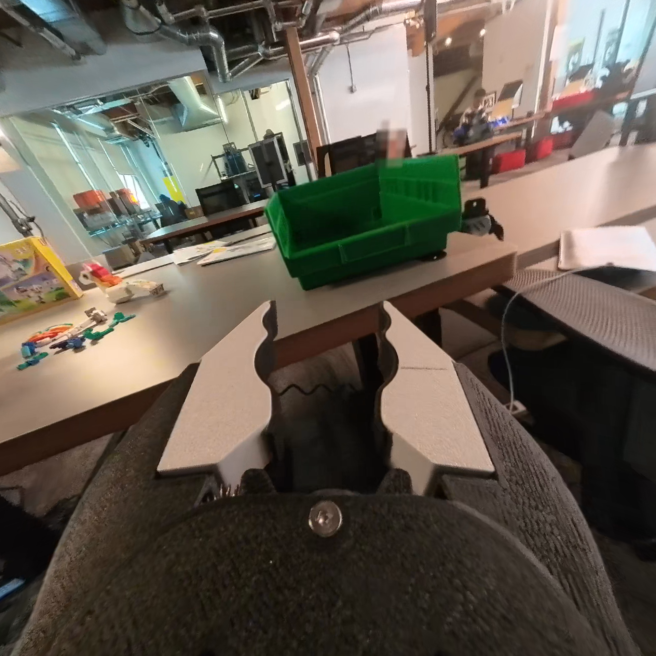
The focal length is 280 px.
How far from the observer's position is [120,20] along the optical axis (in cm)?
352.9

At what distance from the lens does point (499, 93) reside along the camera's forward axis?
467.3cm

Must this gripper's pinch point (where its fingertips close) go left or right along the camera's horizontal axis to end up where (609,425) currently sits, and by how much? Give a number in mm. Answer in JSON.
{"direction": "right", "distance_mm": 327}

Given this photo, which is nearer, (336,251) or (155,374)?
(155,374)

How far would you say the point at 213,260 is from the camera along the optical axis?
0.596 meters

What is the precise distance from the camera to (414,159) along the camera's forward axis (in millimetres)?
379

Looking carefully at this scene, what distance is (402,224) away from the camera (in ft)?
0.991

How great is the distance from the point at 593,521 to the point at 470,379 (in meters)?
0.508

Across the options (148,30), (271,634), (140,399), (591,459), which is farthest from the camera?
(148,30)

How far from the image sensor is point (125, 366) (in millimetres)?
291

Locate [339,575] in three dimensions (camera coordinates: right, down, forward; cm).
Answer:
(0.2, 3.9, 4.3)

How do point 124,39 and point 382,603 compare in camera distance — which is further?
point 124,39

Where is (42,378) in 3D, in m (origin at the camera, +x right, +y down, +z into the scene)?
(-0.329, 0.058, 0.317)

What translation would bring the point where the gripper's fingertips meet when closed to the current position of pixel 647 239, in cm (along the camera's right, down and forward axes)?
(50.1, -12.5, 27.8)

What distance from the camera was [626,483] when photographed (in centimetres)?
33.3

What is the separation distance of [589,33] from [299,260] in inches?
302.85

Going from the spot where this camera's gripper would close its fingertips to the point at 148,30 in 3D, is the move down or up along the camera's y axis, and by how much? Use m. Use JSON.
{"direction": "up", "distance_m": 3.721}

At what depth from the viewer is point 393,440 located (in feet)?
0.227

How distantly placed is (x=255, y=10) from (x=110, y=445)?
575.2cm

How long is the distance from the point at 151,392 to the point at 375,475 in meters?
0.795

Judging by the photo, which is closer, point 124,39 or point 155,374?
point 155,374

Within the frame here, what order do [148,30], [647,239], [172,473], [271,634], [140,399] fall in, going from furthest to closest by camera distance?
[148,30] > [647,239] > [140,399] > [172,473] > [271,634]

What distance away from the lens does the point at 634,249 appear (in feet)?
1.348

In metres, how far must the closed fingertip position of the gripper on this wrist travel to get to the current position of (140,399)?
0.206

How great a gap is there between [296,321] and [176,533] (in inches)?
9.32

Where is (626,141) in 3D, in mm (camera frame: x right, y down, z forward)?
(1276, -794, 1175)
